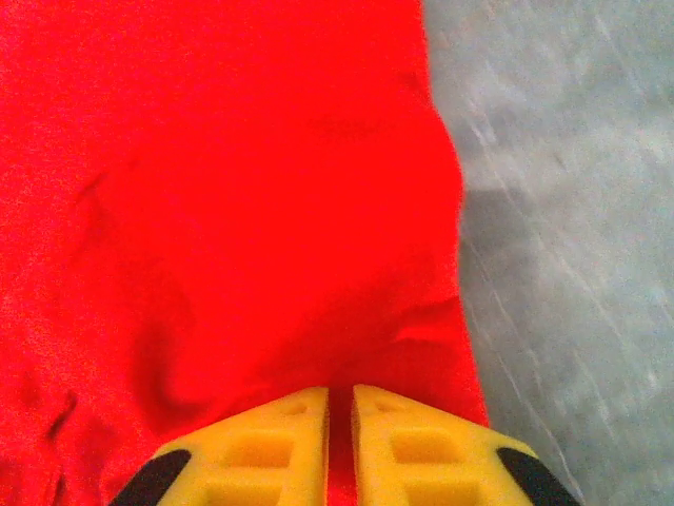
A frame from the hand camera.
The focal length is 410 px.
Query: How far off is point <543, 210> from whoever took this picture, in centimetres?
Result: about 8.3 cm
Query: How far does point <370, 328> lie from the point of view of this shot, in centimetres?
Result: about 9.2 cm
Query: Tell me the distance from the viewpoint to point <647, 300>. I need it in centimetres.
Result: about 7.9 cm
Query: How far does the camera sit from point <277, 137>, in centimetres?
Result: about 9.7 cm
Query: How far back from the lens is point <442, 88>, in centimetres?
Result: about 8.8 cm
